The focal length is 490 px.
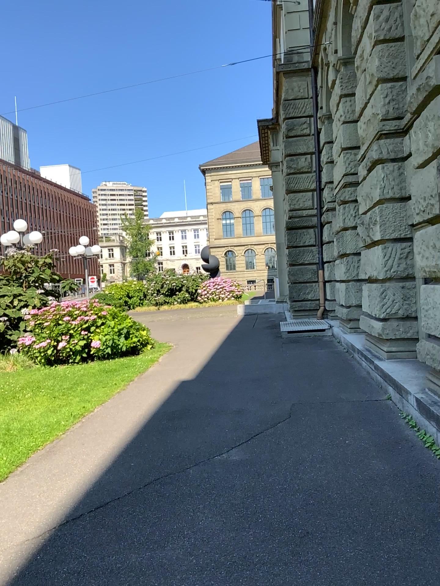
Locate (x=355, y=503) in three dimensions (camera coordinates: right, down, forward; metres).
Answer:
(0.86, 1.37, 3.09)

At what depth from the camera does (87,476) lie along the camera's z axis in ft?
12.6

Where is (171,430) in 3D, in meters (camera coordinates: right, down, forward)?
(-0.46, 1.41, 4.80)

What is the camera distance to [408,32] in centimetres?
474

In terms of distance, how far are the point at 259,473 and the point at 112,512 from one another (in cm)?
110

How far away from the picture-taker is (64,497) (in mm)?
3498

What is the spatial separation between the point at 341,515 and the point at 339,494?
275mm

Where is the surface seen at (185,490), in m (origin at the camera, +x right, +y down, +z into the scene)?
(-0.24, 1.44, 3.47)

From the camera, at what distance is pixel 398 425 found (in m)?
4.46

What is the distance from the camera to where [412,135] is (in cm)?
452

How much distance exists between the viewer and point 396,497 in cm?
314

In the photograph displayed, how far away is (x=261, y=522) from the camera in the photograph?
295 cm

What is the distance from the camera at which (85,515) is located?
3.20m

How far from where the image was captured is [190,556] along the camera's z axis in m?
2.64
